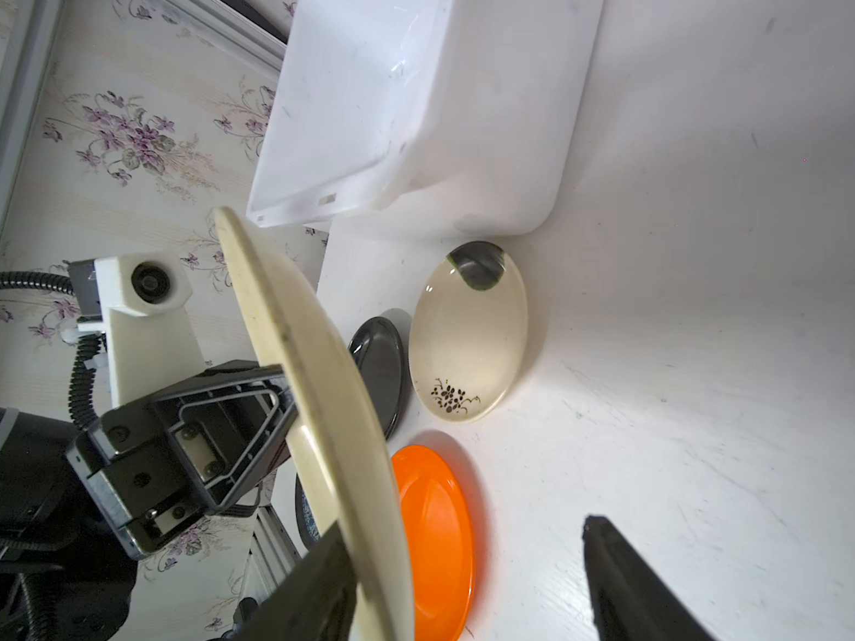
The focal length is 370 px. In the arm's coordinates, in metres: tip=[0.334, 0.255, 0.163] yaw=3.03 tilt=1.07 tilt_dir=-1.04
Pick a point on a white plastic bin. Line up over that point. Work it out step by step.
White plastic bin: at (428, 99)
Spot straight below the gripper: (677, 489)
Error right in the picture ≈ -0.032 m
Error up in the picture ≈ 0.166 m
Picture right, in the arm's axes = (cos(yaw), sin(yaw)) = (cos(3.03), sin(3.03)) = (-0.994, 0.111)
Picture up, in the arm's axes = (-sin(yaw), cos(yaw)) = (-0.111, -0.994)
Move = error right × picture right + error up × picture up = -0.032 × (-0.994, 0.111) + 0.166 × (-0.111, -0.994) = (0.013, -0.169) m
New position = tip + move = (0.334, 0.255) + (0.013, -0.169) = (0.347, 0.086) m
Length of the move = √(0.013² + (-0.169)²) = 0.169 m
Lined up to begin with (within 0.02 m)? 0.169 ≥ 0.02, so no
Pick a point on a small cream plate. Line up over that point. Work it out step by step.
Small cream plate: at (472, 308)
Spot straight below the gripper: (677, 489)
Error right in the picture ≈ -0.150 m
Error up in the picture ≈ 0.135 m
Picture right, in the arm's axes = (cos(yaw), sin(yaw)) = (cos(3.03), sin(3.03)) = (-0.994, 0.111)
Picture up, in the arm's axes = (-sin(yaw), cos(yaw)) = (-0.111, -0.994)
Move = error right × picture right + error up × picture up = -0.150 × (-0.994, 0.111) + 0.135 × (-0.111, -0.994) = (0.134, -0.151) m
New position = tip + move = (0.334, 0.255) + (0.134, -0.151) = (0.468, 0.104) m
Length of the move = √(0.134² + (-0.151)²) = 0.202 m
Lined up to begin with (within 0.02 m)? 0.202 ≥ 0.02, so no
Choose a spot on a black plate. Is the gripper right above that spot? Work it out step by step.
Black plate: at (378, 351)
Spot straight below the gripper: (677, 489)
Error right in the picture ≈ -0.308 m
Error up in the picture ≈ 0.124 m
Picture right, in the arm's axes = (cos(yaw), sin(yaw)) = (cos(3.03), sin(3.03)) = (-0.994, 0.111)
Picture up, in the arm's axes = (-sin(yaw), cos(yaw)) = (-0.111, -0.994)
Move = error right × picture right + error up × picture up = -0.308 × (-0.994, 0.111) + 0.124 × (-0.111, -0.994) = (0.292, -0.157) m
New position = tip + move = (0.334, 0.255) + (0.292, -0.157) = (0.626, 0.098) m
Length of the move = √(0.292² + (-0.157)²) = 0.332 m
Lined up (within 0.02 m)? 0.332 ≥ 0.02, so no
